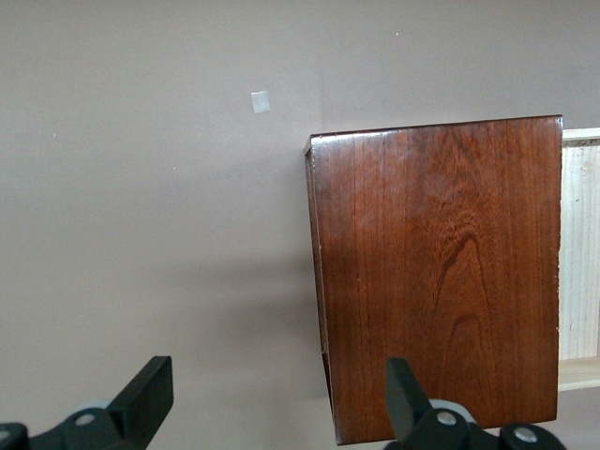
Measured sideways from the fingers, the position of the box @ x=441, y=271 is 6.1 inches to the right.
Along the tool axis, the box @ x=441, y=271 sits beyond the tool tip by 8.5 inches.
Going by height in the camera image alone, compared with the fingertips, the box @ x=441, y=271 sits higher.
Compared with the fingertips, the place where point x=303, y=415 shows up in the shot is lower.
